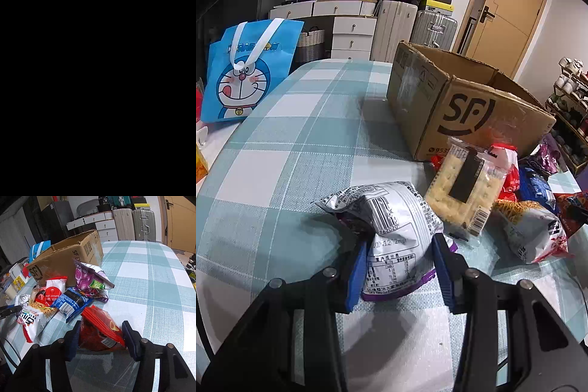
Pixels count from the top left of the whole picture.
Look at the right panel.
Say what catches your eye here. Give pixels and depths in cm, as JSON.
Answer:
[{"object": "box", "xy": [467, 103], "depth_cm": 17.1}]

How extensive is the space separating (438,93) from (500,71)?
290 millimetres

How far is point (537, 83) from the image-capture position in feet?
5.494

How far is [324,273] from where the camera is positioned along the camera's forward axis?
75mm

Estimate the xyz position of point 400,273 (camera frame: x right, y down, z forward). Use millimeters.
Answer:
(4, 47, 106)

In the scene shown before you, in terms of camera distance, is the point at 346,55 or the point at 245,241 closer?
the point at 245,241

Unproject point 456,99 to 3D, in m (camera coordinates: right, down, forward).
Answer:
(0.066, -0.101, 0.167)

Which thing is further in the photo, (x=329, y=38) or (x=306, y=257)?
(x=329, y=38)

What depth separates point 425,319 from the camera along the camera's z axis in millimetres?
141

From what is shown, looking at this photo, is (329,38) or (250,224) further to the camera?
(329,38)

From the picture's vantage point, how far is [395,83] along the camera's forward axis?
28.0cm

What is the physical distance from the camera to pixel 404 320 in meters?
0.138

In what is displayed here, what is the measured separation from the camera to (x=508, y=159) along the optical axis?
21.5cm

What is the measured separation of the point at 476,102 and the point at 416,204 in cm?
13.8

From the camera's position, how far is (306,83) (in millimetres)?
358

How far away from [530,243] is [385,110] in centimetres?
31.6

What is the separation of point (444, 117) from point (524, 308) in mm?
191

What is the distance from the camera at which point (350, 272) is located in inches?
3.04
